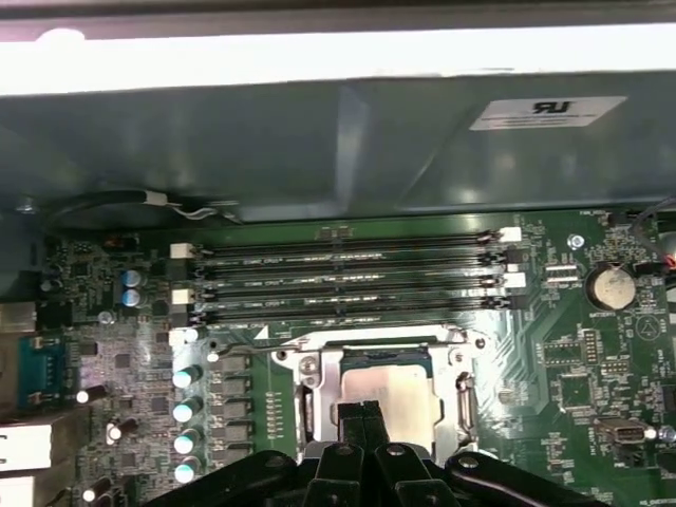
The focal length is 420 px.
**Question:** From the viewpoint of this shot, is point 111,298 under 37 cm away?
**Answer:** Yep

**Question:** What depth does the camera see point 574,156 at in centimeters? Number only.
**Answer:** 12.9

**Question:** Point 79,324 — depth in centimeters? Number only.
**Answer:** 19.6

**Question:** distance camera point 566,260
Measure in centimeters. Number only.
**Answer:** 20.5

**Question:** Farther one, point 30,405 or point 584,104?
**Answer:** point 30,405

